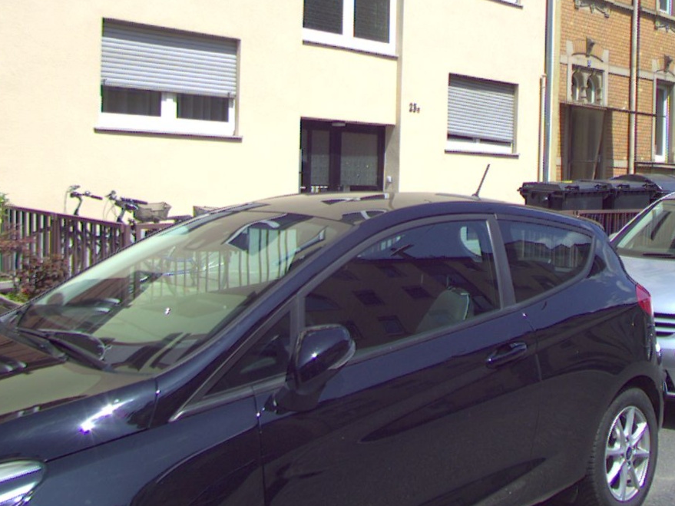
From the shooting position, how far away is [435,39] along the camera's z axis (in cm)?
1256

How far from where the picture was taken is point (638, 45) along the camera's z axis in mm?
16441

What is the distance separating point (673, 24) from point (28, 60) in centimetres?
1468

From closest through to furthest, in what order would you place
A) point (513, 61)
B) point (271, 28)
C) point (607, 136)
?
point (271, 28) < point (513, 61) < point (607, 136)

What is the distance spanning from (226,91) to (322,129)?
1.93 m

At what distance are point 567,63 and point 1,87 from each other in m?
10.8

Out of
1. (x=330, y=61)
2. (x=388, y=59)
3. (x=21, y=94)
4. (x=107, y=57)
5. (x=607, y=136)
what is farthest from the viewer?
(x=607, y=136)

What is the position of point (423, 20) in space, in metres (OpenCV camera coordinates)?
(1.43, -3.70, 12.32)

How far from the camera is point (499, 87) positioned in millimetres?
13856

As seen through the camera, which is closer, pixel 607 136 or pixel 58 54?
pixel 58 54

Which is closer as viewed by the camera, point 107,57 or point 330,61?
point 107,57

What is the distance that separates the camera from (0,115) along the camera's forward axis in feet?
27.4

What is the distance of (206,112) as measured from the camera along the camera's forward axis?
10.4 metres

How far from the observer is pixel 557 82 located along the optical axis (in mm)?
14809

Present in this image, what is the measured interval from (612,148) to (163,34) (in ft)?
34.6

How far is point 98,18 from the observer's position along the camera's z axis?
352 inches

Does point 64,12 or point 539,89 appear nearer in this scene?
point 64,12

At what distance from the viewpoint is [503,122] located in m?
14.0

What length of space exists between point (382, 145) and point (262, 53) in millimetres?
2876

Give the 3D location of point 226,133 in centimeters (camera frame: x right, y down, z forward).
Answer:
(-150, -154, 1019)

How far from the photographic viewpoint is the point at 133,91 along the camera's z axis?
31.9 feet

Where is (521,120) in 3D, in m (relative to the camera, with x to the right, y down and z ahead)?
(3.48, -2.41, 14.18)

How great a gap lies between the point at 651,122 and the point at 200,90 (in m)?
11.4
